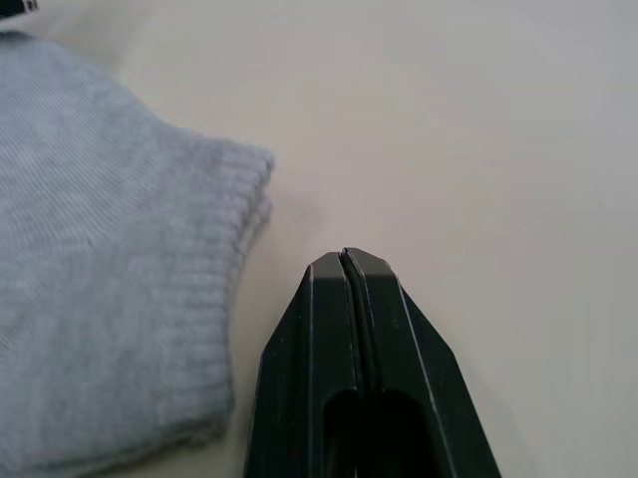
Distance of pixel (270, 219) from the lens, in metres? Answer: I'd estimate 0.103 m.
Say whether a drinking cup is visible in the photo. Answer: No, there is no drinking cup visible in the photo.
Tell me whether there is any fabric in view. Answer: Yes, there is a piece of fabric on the left side of the photo.
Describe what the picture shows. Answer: A black gripper with its jaws together is over a plain pale surface, next to a folded grey-blue knit fabric item on the left.
